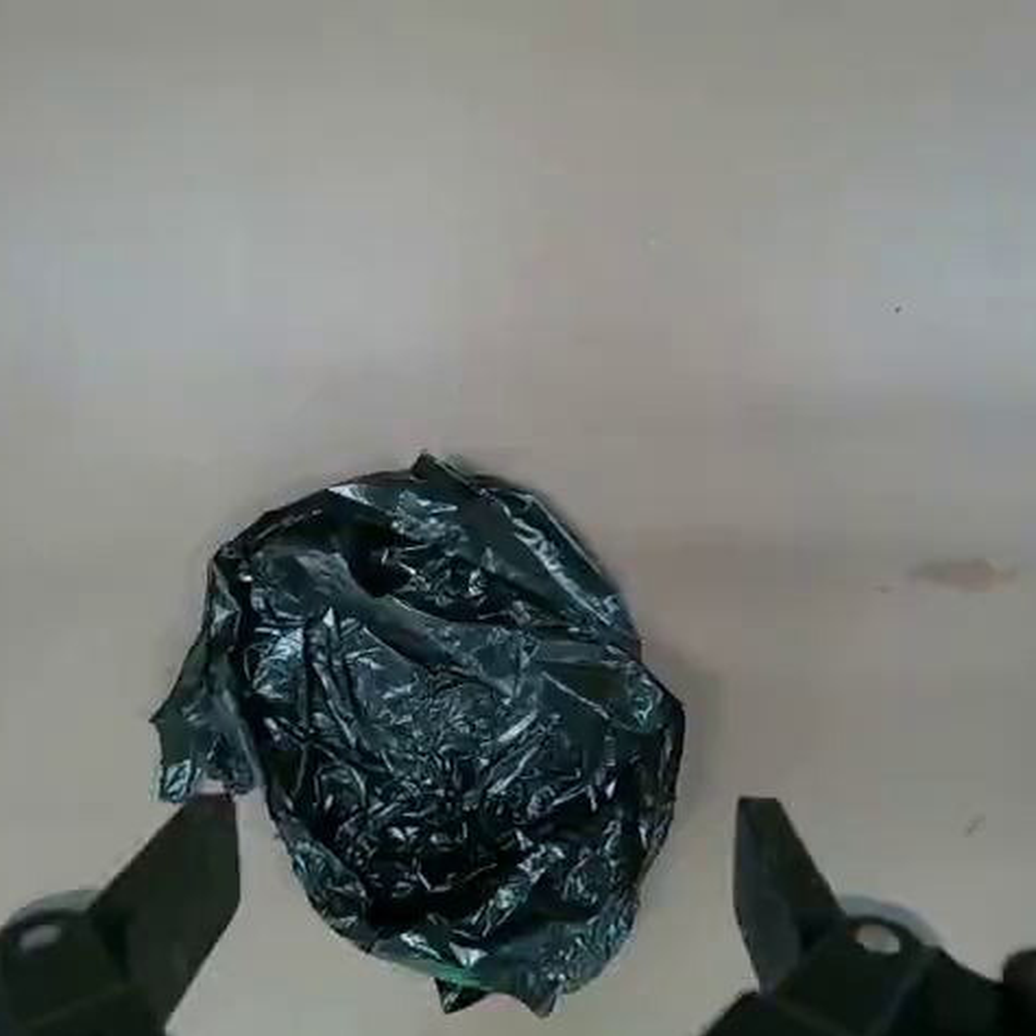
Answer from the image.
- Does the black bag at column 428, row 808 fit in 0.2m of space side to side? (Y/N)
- N.
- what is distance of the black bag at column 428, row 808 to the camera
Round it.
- 0.63m.
